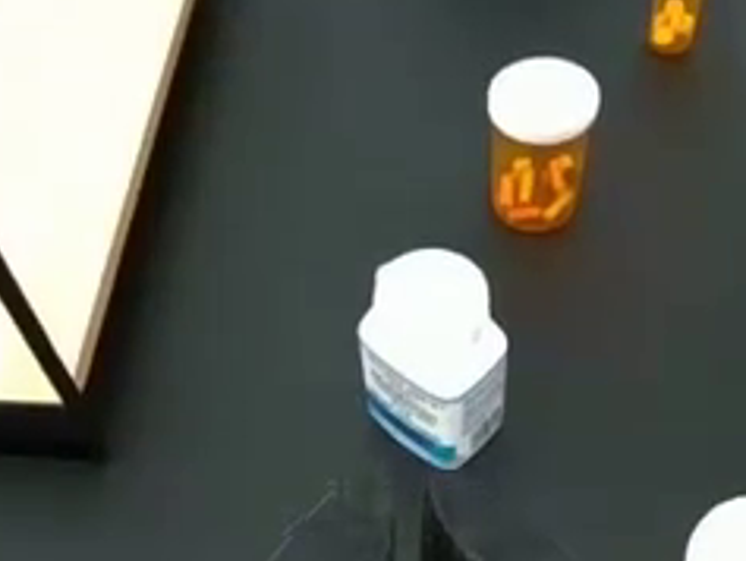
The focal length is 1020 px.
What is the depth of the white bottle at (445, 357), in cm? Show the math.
Real size ≈ 5.3 cm
Opposite edges: (364, 369), (507, 349)
Size in pixels = √((507 - 364)² + (369 - 349)²) = 144 px
Depth = focal length × real size / size in pixels = 1020 × 5.3 / 144 = 37.5 cm
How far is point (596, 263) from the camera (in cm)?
45.3
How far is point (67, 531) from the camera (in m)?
0.409
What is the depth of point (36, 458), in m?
0.429
